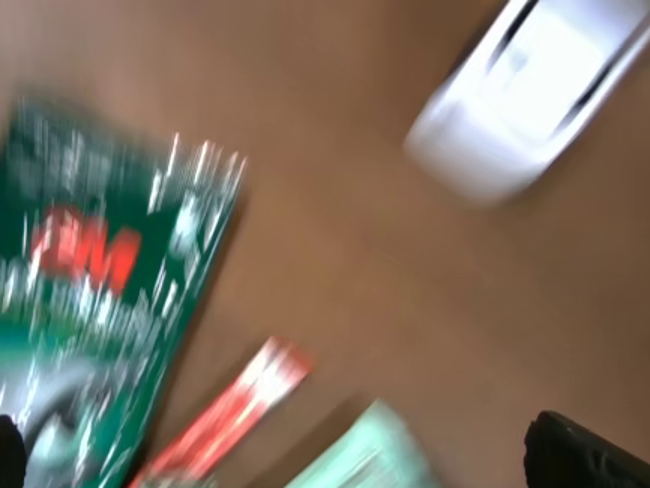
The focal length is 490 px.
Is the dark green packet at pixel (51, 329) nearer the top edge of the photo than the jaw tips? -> yes
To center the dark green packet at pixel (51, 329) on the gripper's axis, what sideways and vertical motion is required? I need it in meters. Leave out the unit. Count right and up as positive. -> [-0.126, -0.077]
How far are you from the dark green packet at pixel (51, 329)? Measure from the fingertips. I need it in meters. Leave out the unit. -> 0.217
